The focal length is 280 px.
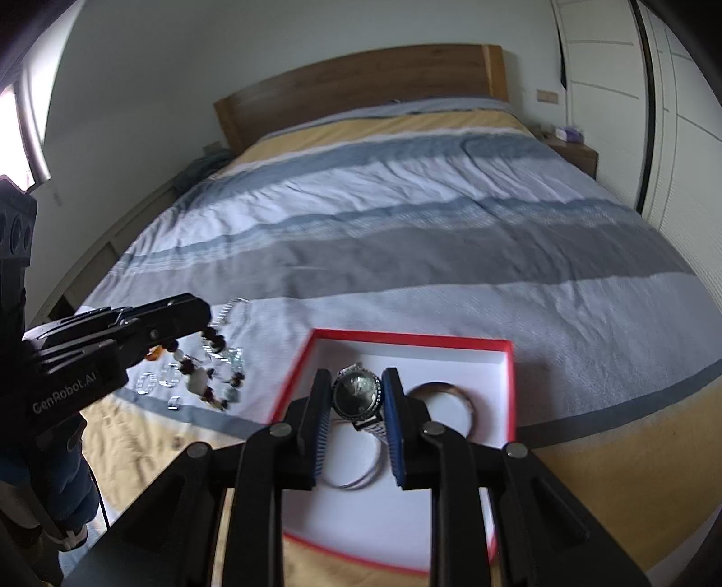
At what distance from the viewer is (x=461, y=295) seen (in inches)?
12.46

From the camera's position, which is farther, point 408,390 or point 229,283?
point 229,283

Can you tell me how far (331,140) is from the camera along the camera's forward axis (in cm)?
111.9

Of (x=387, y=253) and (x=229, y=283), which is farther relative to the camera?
(x=229, y=283)

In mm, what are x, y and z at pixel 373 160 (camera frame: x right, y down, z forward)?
(52, -453, 797)

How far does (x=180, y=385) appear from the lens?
315 mm

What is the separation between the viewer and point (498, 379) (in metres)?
0.237

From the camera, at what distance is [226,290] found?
0.447 m

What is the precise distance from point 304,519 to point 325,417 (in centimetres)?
18.1

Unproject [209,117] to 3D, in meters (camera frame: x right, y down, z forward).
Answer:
(-1.055, -1.328, 1.429)

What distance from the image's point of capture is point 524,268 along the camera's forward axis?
0.327 m

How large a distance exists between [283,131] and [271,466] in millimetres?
1590

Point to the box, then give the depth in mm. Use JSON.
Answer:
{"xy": [406, 337], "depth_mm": 262}

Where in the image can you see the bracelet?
(212, 375)

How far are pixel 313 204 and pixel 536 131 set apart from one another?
5.220 ft

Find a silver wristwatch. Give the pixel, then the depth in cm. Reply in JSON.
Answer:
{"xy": [356, 392], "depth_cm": 11.5}

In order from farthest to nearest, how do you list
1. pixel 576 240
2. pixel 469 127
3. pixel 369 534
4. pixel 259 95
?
pixel 259 95 → pixel 469 127 → pixel 576 240 → pixel 369 534

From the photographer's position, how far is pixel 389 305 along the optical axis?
335 mm

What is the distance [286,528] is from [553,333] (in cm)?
33.3

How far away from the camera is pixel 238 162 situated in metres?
1.267
